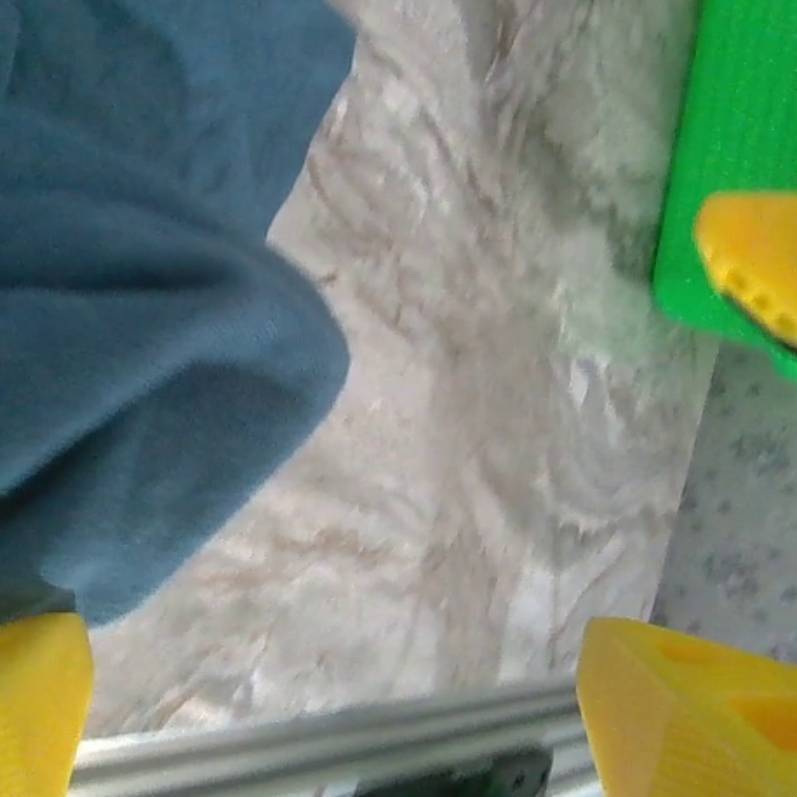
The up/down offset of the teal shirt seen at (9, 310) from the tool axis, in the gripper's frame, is 1.2in up.
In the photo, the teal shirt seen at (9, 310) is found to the left of the gripper.
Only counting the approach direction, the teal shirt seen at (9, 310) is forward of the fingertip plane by 1.7in.
